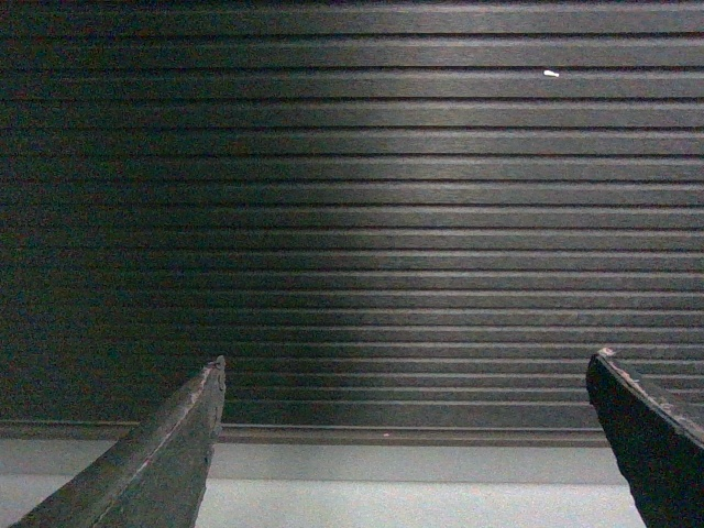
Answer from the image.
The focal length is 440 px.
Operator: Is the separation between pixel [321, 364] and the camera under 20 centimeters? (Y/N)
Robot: N
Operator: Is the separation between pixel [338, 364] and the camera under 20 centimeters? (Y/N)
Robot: N
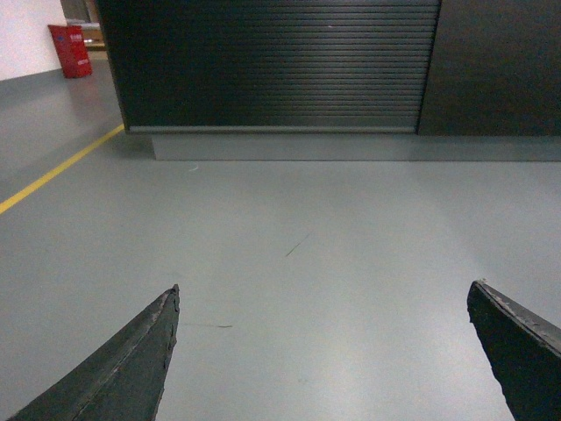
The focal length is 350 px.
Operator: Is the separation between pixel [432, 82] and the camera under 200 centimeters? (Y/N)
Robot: Y
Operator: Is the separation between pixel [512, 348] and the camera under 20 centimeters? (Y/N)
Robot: Y
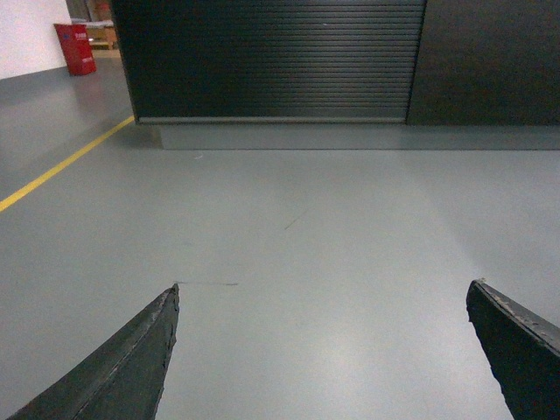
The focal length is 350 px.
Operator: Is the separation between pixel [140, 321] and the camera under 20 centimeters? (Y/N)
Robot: Y
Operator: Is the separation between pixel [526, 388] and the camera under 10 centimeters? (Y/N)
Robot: Y
